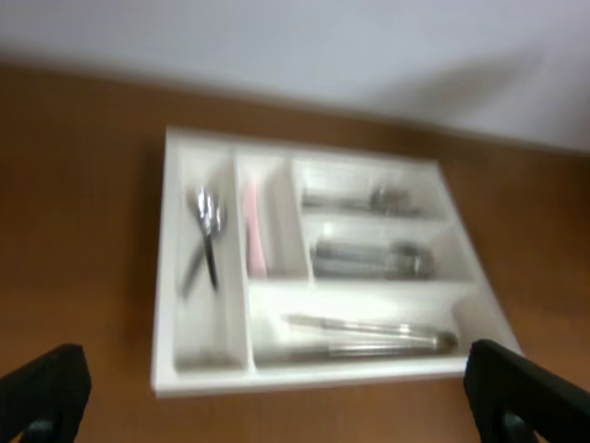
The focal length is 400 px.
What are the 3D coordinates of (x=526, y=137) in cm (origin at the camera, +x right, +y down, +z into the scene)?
(52.7, -19.2, 92.2)

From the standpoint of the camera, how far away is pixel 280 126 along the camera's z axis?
0.70 metres

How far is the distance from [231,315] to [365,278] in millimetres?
198

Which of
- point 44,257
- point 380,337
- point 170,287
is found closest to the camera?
point 170,287

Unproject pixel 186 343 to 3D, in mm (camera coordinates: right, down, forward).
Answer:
(-119, 133, 430)

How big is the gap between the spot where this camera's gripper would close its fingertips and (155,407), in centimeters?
35.6

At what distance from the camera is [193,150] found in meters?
0.54

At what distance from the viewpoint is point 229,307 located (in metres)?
0.46

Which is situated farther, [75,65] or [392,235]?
[75,65]

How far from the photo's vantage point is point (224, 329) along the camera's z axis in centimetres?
45.2

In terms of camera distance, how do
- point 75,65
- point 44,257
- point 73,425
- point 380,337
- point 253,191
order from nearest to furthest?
point 73,425
point 44,257
point 380,337
point 253,191
point 75,65

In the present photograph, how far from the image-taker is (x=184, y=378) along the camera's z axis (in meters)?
0.36

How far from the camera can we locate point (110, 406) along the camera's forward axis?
376 mm

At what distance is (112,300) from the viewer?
436 millimetres

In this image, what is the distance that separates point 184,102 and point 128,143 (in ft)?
0.44

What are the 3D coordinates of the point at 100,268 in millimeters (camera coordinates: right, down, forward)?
(-226, 55, 453)

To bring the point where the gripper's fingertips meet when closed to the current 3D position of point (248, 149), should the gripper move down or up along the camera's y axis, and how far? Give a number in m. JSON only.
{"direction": "up", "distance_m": 0.136}

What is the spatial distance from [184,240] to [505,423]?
0.46 meters

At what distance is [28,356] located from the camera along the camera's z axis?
0.38 metres

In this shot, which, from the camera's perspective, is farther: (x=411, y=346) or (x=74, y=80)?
(x=74, y=80)

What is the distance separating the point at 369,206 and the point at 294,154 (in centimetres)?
14.6

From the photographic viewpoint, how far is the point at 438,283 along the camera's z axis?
52.0 centimetres

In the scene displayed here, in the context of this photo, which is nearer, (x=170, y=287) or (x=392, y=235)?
(x=170, y=287)

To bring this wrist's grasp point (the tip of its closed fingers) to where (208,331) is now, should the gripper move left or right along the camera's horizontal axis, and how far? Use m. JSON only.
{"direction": "left", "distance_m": 0.093}

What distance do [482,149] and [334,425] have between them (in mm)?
653

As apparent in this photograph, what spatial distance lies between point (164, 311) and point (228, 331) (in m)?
0.09

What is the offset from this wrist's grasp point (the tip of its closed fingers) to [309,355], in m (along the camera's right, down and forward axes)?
(0.021, 0.121, 0.368)
